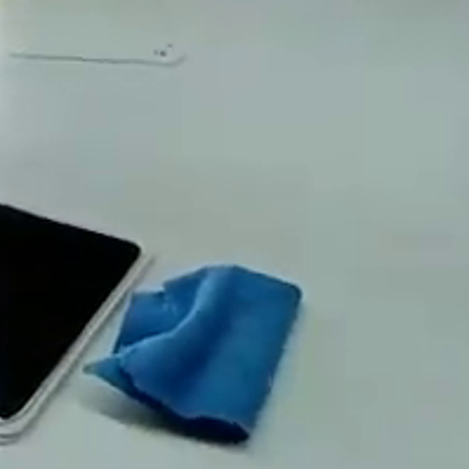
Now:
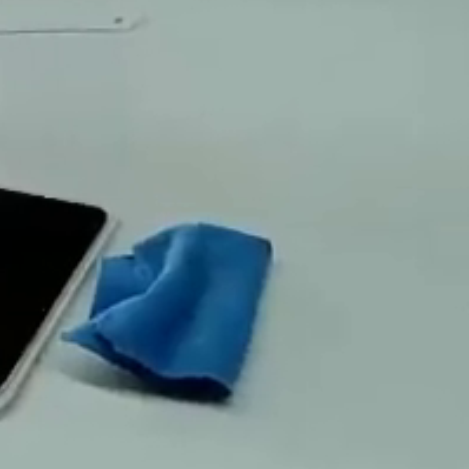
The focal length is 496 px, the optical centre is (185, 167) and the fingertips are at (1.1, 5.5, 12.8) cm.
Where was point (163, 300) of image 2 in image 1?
[188, 340]
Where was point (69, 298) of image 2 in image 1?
[95, 329]
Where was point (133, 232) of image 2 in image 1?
[165, 269]
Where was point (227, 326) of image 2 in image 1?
[249, 370]
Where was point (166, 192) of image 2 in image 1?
[199, 231]
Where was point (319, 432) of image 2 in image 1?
out of view
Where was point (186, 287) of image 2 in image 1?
[212, 328]
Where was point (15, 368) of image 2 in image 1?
[35, 394]
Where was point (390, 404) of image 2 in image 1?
[405, 460]
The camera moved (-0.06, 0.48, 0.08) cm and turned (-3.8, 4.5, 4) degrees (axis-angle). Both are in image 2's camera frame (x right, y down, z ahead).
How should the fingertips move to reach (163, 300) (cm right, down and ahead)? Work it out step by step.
In image 1: (188, 340)
Lens distortion: small
Without the rotation = (188, 340) rotated by (3.8, -4.5, -4) degrees = (160, 305)
Shift in y = 305 - 300 = 5 px, too small to triangulate
Depth by eye: about 24.1 cm
Right of the camera = (x - centre x) * depth / focal length = (163 - 185) * 24.1 / 496 = -1.1 cm
Down from the camera = (y - centre y) * depth / focal length = (300 - 167) * 24.1 / 496 = 6.5 cm
Offset = (right, down, depth) - fingertips = (-1.1, 6.5, 24.1) - (1.1, 5.5, 12.8) = (-2.2, 1.0, 11.3) cm
Would closing now pinch that exact spot? no
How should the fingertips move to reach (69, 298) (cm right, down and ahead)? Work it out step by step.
In image 1: (95, 329)
Lens distortion: small
Without the rotation = (95, 329) rotated by (3.8, -4.5, -4) degrees = (67, 303)
Shift in y = 303 - 298 = 5 px, too small to triangulate
Depth by eye: about 28.1 cm
Right of the camera: about -6.9 cm
Down from the camera: about 7.7 cm
Offset = (right, down, depth) - fingertips = (-6.9, 7.7, 28.1) - (1.1, 5.5, 12.8) = (-8.0, 2.2, 15.3) cm
Would closing now pinch that exact spot? no
